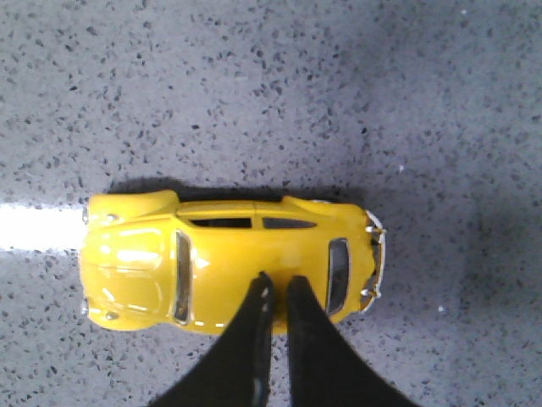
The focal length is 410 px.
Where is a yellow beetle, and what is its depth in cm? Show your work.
Location: (163, 259)
Edges: (79, 257), (382, 269)
Span in pixels = √((382 - 79)² + (269 - 257)²) = 303 px
Actual span ≈ 10.2 cm
Depth = focal length × actual span / span in pixels = 410 × 10.2 / 303 = 13.8 cm
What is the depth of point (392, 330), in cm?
17.7
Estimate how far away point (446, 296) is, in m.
0.18
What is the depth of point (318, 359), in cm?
7.5
